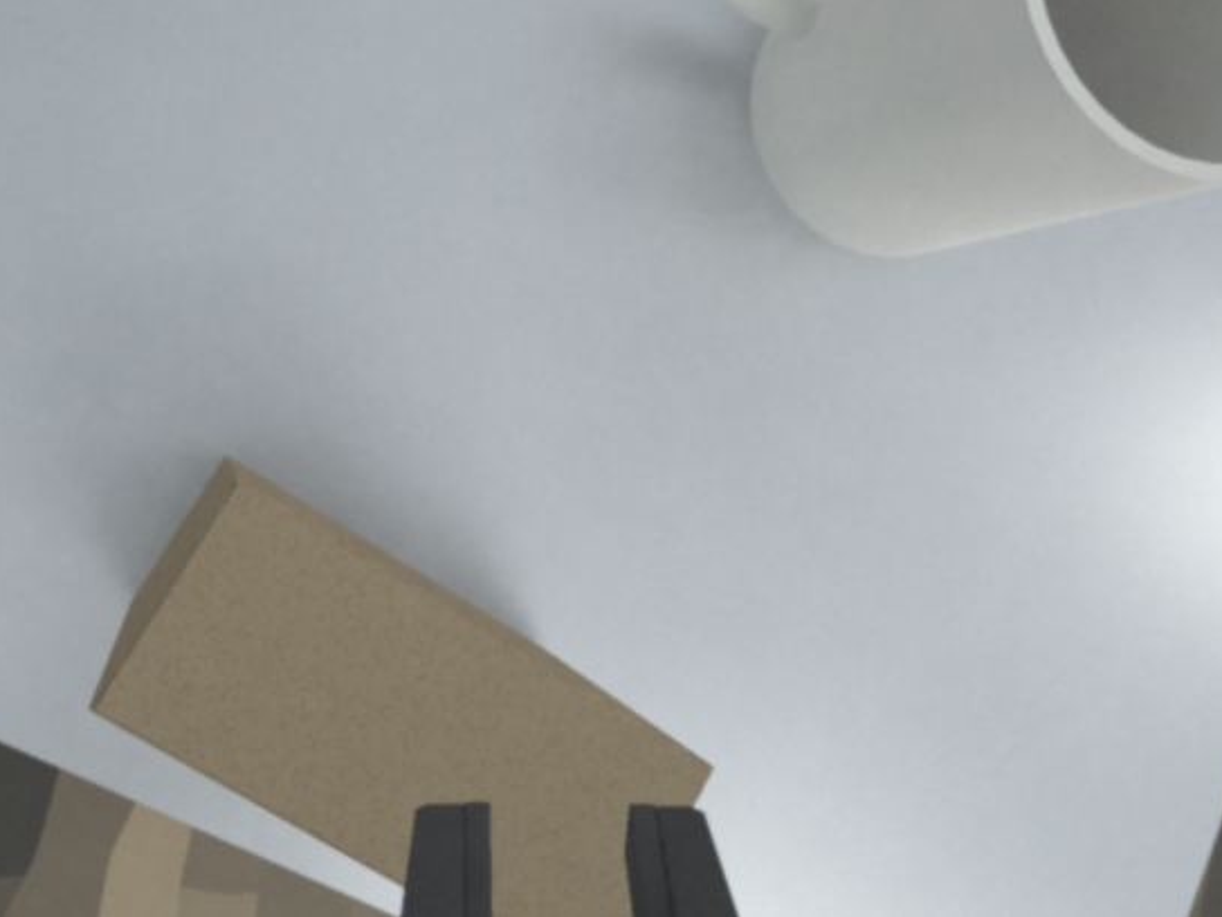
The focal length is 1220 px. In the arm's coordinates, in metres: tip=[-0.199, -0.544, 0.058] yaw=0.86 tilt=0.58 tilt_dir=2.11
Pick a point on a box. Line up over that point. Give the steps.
Box: pixel (380, 704)
Spot straight below the gripper: (443, 691)
Offset right in the picture: about -0.009 m
Offset up in the picture: about -0.001 m
Picture right, in the arm's axes = (cos(yaw), sin(yaw)) = (cos(0.86), sin(0.86)) = (0.652, 0.758)
Picture up, in the arm's axes = (-sin(yaw), cos(yaw)) = (-0.758, 0.652)
Move = offset right * picture right + offset up * picture up = -0.009 * (0.652, 0.758) + (-0.001) * (-0.758, 0.652) = (-0.005, -0.007) m
Target = tip + move = (-0.199, -0.544) + (-0.005, -0.007) = (-0.204, -0.551) m
Distance to move = sqrt((-0.005)^2 + (-0.007)^2) = 0.009 m
Lined up already (within 0.02 m)? 0.009 < 0.02, so yes
